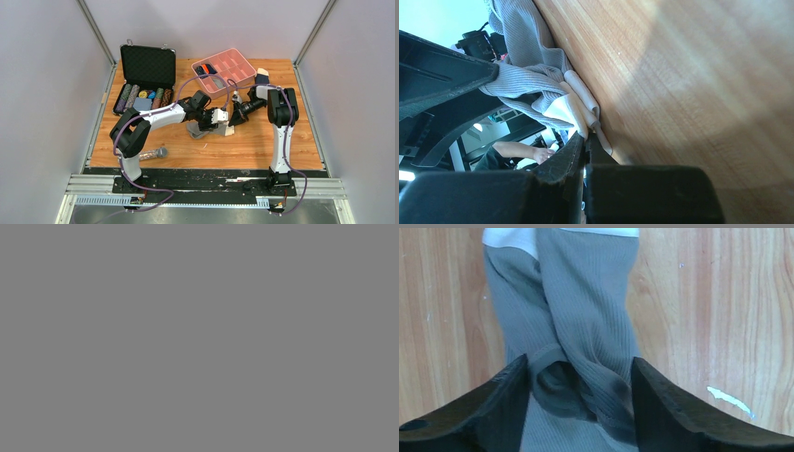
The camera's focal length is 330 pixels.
**What's the distance to the surface at <542, 248> from the camera position (centimeters)? Roughly is fine.**
16 cm

**Could you tell me how far apart the surface at <660, 398> and the surface at <662, 343> really are (centimeters)? Roughly is fine.**
10 cm

**How far is the surface at <409, 387> from where the picture was taken (centimeters)? Roughly is fine.**
21 cm

**what depth is the surface at <638, 375> at
Use centimeters. Roughly is fine.**
12 cm

**Could you estimate how far the surface at <548, 412> is from the camera (centimeters)? Roughly is fine.**
16 cm

